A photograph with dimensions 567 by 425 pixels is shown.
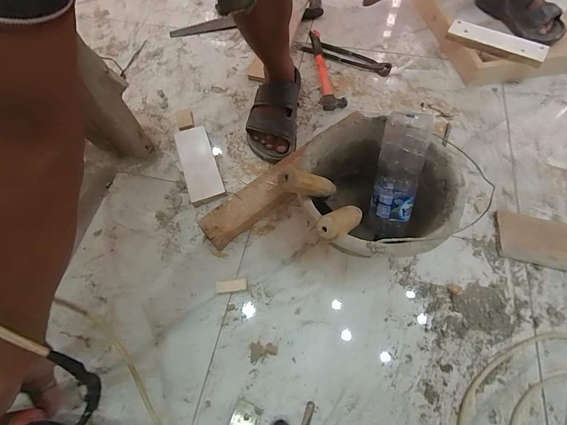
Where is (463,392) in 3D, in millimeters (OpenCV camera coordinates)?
(270, 271, 441)

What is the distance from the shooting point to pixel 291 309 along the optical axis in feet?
1.646

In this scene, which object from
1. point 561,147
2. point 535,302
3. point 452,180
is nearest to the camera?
point 452,180

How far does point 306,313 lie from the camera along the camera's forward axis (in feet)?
1.632

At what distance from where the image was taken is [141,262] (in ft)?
1.774

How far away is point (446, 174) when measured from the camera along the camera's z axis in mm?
445

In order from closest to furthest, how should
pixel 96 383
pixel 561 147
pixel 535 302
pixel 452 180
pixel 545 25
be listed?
1. pixel 96 383
2. pixel 452 180
3. pixel 535 302
4. pixel 561 147
5. pixel 545 25

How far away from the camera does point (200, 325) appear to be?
49.1 centimetres

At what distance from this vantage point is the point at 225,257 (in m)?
0.543

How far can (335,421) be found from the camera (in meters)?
0.433

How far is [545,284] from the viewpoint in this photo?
507 mm

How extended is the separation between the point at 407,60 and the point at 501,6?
0.305 m

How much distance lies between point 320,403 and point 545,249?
46.8 cm

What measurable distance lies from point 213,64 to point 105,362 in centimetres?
72.2

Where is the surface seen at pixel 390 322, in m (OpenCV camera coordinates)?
(0.179, 0.184, 0.487)

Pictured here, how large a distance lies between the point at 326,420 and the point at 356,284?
0.693 ft

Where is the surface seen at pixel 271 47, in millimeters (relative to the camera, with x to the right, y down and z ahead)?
(-21, -286, 497)

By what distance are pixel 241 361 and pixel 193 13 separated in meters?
0.950

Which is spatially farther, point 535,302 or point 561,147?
point 561,147

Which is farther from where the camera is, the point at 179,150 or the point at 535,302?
the point at 179,150

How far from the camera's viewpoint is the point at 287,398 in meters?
0.444

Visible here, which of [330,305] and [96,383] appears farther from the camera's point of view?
[330,305]

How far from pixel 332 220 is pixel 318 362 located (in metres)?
0.266
